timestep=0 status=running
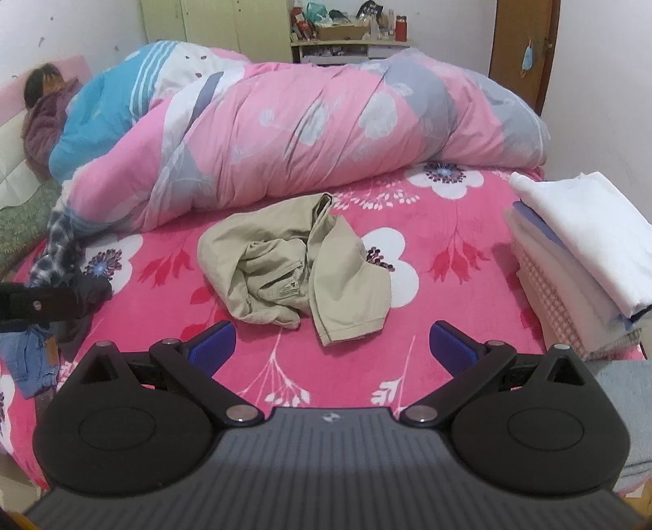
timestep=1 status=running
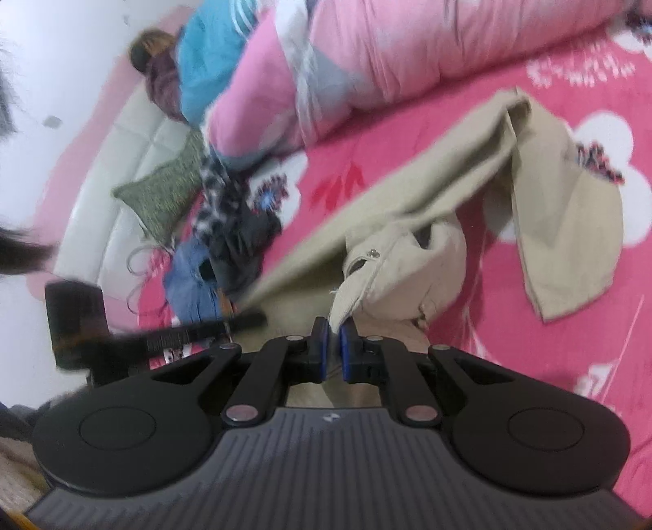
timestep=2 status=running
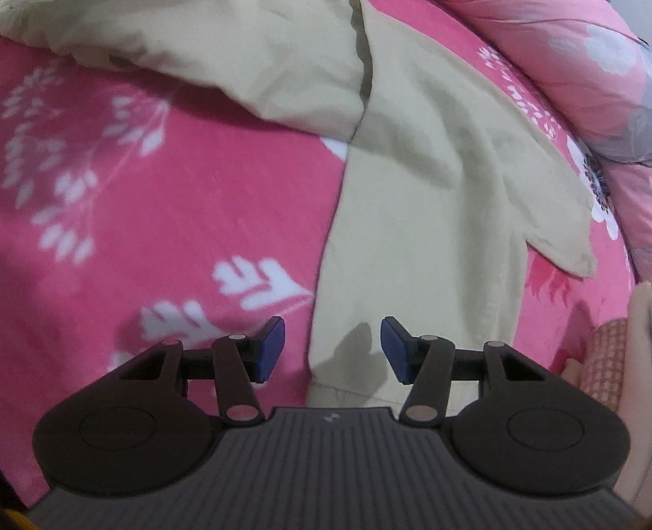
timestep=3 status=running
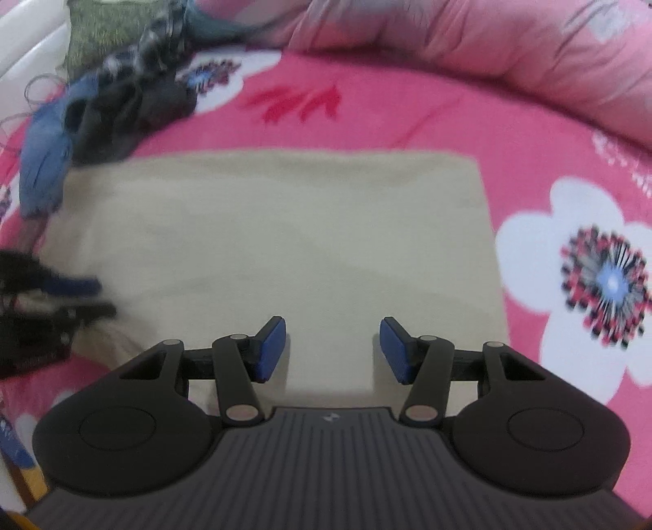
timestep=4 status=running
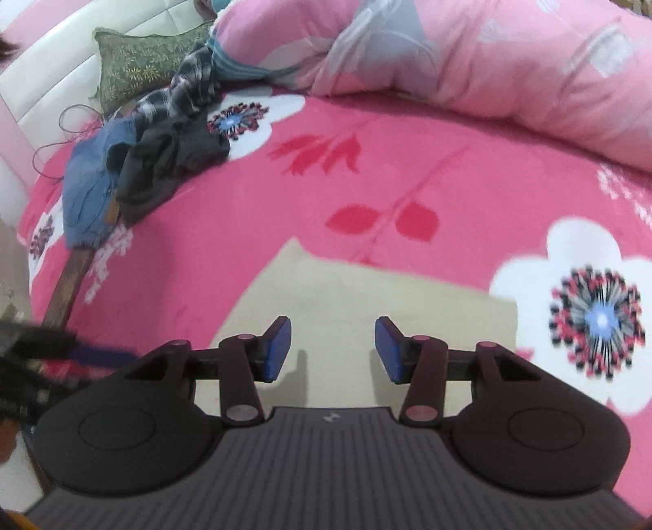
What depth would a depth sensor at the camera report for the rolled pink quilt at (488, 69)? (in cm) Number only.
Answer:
29.0
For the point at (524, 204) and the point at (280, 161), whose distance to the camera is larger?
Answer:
point at (280, 161)
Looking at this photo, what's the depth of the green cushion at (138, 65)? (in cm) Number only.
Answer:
54.6
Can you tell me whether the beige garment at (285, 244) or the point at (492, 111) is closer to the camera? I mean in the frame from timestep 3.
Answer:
beige garment at (285, 244)
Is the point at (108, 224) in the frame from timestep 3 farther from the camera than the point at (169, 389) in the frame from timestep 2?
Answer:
Yes
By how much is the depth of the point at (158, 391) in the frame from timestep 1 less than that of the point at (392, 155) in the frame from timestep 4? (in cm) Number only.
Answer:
30.6
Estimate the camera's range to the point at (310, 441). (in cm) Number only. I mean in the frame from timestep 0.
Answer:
5.2
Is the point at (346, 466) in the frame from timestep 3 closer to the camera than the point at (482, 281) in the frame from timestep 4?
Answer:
Yes
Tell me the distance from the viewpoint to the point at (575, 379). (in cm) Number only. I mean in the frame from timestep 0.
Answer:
6.6
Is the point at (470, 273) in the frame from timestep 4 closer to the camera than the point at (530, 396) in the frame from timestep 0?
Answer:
No
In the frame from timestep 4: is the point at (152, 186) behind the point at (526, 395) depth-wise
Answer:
Yes
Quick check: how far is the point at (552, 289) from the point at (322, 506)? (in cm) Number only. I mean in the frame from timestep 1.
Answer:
29.2
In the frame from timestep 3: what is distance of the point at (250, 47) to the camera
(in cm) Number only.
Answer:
40.9
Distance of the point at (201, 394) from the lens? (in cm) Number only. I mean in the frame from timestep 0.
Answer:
6.5
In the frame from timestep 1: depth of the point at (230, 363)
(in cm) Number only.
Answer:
8.4
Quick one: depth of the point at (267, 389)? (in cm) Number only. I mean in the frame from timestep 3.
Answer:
17.3
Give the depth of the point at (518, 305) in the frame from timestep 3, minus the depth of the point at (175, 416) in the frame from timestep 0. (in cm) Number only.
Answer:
13.1
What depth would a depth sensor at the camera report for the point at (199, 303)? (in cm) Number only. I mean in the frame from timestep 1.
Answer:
61.7
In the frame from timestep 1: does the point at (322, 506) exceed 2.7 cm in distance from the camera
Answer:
Yes
